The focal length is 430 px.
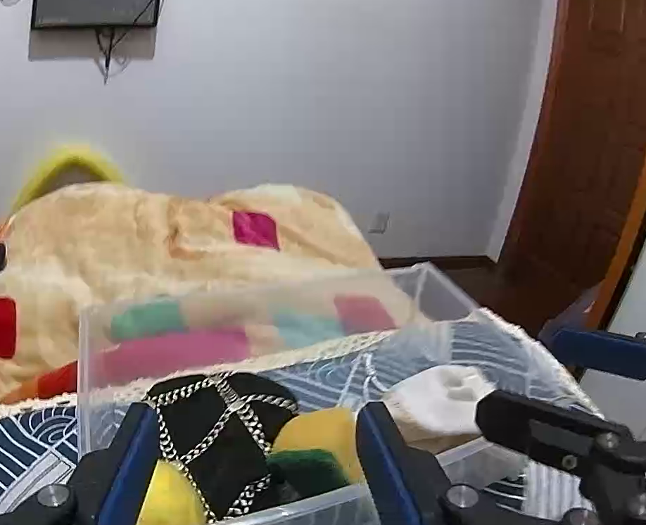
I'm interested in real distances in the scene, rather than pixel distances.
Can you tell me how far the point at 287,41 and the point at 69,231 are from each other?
1.128 metres

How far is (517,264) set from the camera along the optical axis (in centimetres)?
227.5

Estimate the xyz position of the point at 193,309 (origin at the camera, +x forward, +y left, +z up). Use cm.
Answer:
(26.8, 8.3, -3.0)

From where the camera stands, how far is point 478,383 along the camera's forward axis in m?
0.236

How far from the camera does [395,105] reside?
5.680 feet

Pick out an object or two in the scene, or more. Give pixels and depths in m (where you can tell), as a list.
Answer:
- patchwork blanket (154, 269): 0.608 m
- yellow felt ball (169, 502): 0.145 m
- black chain-trimmed pouch (220, 435)

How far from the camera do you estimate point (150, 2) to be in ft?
3.520

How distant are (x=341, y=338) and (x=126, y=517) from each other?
0.273 metres

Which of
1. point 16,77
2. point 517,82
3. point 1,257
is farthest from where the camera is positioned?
point 517,82

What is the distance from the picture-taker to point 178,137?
138.9 cm

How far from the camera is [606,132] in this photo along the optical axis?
169.3 centimetres

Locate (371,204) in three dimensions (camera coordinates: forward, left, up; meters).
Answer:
(1.909, -0.216, 0.258)

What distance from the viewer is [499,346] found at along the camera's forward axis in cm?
29.7

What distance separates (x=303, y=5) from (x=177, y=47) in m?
0.476

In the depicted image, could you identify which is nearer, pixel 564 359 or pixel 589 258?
pixel 564 359

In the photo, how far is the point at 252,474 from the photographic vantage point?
0.611ft

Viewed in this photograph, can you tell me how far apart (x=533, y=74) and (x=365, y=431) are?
8.162 feet

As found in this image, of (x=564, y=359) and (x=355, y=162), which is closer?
(x=564, y=359)
